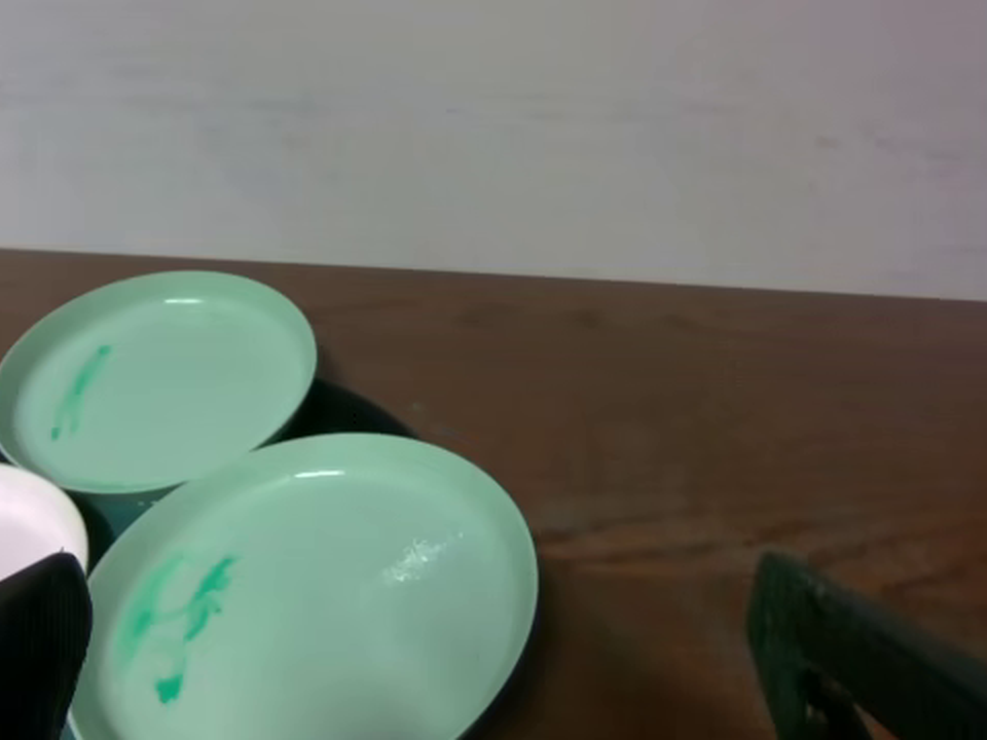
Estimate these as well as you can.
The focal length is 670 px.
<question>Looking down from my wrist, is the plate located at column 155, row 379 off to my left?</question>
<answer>yes</answer>
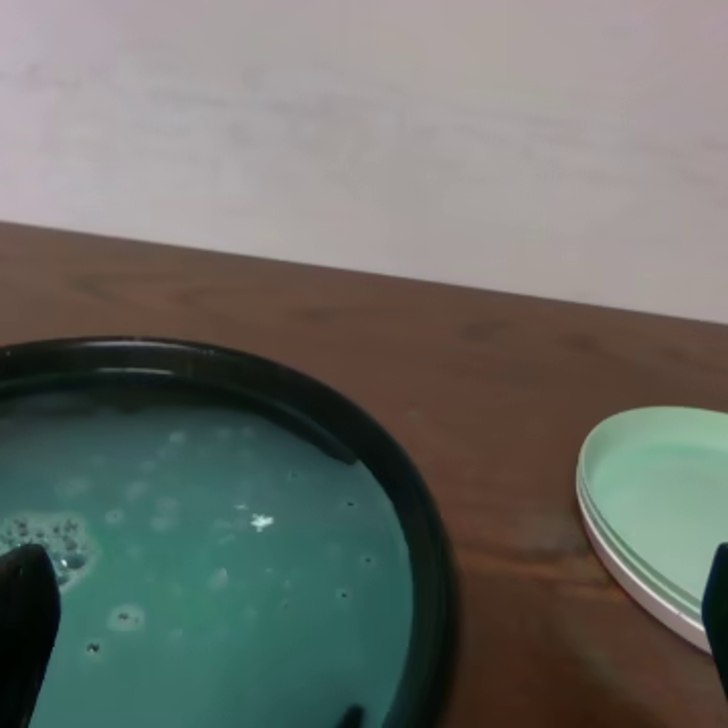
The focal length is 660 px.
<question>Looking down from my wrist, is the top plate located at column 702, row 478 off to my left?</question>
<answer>no</answer>
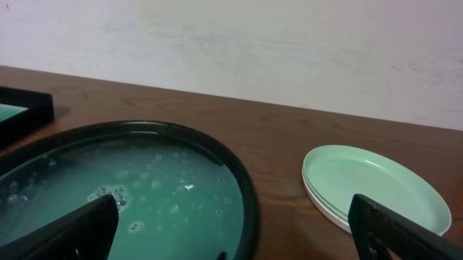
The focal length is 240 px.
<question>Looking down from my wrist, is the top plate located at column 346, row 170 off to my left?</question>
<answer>no</answer>
